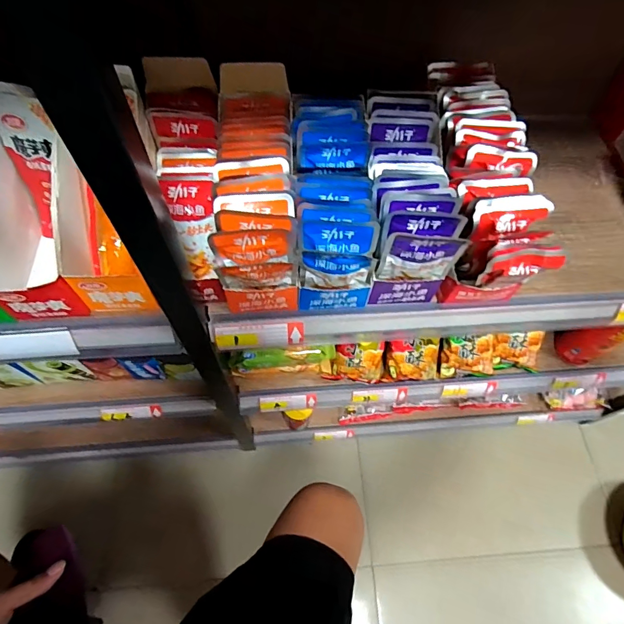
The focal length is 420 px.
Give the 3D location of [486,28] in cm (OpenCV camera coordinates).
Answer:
(22.3, -36.2, 53.3)

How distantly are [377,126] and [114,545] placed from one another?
103.3cm

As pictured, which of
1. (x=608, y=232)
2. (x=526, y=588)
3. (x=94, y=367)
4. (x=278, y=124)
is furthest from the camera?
(x=526, y=588)

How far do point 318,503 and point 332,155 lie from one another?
1.520 feet

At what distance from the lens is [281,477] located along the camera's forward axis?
1026 mm

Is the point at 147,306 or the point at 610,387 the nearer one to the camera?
the point at 147,306

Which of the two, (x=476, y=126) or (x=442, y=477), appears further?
(x=442, y=477)

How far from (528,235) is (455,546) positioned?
930 mm

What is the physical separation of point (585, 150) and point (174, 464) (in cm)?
103.7

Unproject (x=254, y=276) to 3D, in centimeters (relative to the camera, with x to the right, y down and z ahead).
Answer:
(-4.9, -3.0, 35.2)

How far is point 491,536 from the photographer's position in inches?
40.26

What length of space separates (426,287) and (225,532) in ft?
2.711

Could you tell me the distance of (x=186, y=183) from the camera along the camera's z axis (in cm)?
39.9

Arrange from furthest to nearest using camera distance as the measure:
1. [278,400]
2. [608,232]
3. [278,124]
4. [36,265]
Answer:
1. [278,400]
2. [608,232]
3. [36,265]
4. [278,124]

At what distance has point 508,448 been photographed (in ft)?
3.512

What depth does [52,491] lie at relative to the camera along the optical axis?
3.160ft

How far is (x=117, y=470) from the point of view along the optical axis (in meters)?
1.009

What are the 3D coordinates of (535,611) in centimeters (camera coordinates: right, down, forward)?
(50.6, 68.0, 94.5)

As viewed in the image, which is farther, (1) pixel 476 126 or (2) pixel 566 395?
(2) pixel 566 395

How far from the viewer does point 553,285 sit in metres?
0.477

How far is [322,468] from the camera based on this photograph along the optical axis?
104.4 cm

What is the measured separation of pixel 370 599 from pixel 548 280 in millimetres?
838

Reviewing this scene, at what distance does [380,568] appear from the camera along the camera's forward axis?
97.2 centimetres
